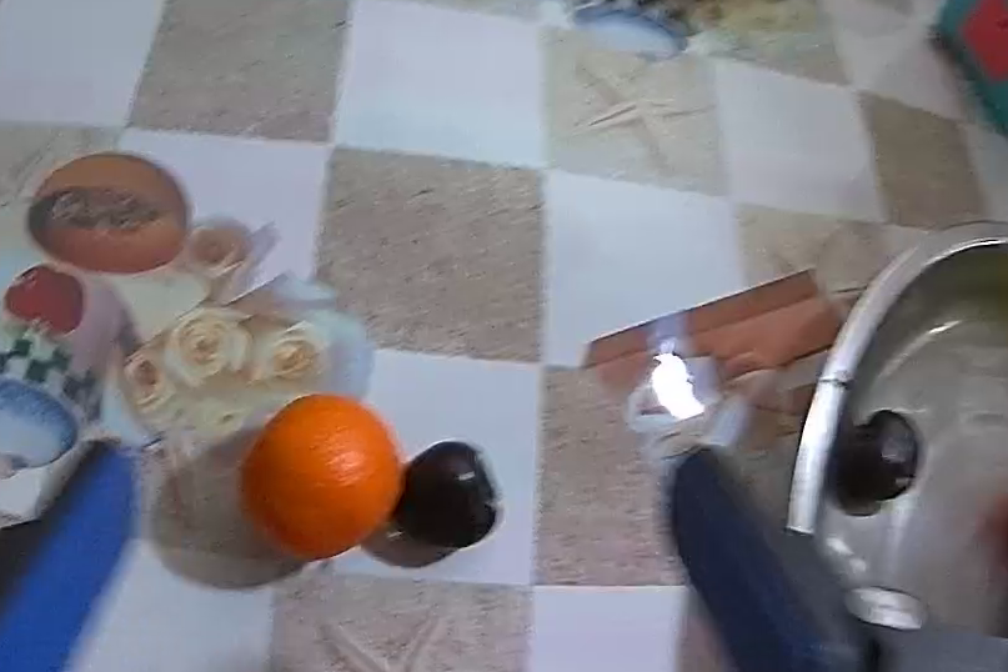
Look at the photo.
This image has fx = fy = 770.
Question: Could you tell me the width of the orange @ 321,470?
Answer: 37 millimeters

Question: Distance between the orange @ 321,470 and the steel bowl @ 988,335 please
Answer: 245 millimeters

